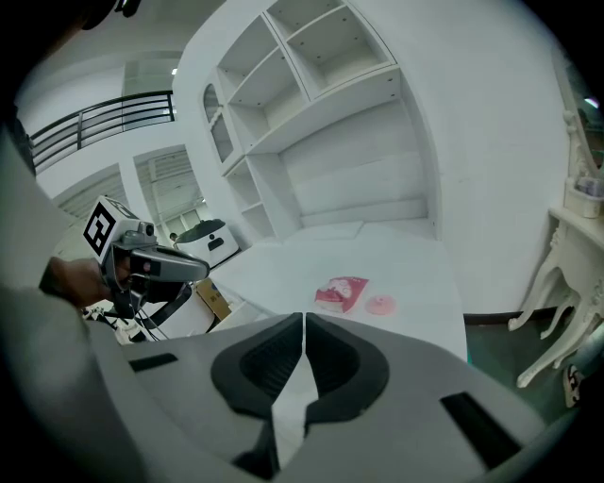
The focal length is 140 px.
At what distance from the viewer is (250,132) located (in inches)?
24.83

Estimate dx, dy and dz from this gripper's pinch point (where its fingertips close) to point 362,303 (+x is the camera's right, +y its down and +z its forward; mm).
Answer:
(129, 73, 162)

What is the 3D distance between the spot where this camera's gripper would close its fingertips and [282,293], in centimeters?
29.6

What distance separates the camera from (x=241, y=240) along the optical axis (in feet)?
5.317

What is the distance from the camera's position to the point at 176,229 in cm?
369.6

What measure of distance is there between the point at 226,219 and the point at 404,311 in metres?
1.865

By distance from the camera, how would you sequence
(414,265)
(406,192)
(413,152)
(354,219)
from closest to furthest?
(414,265), (413,152), (406,192), (354,219)

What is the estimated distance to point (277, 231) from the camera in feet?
2.535

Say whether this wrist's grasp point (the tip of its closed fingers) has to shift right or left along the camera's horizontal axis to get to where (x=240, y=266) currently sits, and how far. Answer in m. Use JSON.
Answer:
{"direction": "left", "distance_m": 0.313}

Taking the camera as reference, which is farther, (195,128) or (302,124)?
(195,128)

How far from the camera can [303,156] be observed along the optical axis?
719mm

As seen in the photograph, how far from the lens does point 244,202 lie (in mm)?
901

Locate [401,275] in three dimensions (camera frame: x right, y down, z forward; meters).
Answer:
(0.232, 0.079, 0.293)

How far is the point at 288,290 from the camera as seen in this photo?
39.1 centimetres

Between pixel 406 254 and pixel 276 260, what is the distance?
482 mm

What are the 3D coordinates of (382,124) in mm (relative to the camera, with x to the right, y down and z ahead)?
(328, -486, 445)

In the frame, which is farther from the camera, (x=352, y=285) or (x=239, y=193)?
(x=239, y=193)

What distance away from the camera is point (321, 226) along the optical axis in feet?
2.642

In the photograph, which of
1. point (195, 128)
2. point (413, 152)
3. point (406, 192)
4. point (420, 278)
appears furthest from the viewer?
point (195, 128)

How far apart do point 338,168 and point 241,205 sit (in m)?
0.641

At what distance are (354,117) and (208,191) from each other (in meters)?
1.882

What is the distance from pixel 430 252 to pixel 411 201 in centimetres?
30.5

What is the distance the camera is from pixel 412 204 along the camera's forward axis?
0.515m

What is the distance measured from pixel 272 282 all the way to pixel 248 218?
60.4 cm

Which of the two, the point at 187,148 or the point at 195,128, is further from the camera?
the point at 187,148

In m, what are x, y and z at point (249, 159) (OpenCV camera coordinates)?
(-0.269, -0.414, 0.632)

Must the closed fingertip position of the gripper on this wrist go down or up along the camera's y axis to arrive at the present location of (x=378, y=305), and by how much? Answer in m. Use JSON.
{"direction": "down", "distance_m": 0.071}
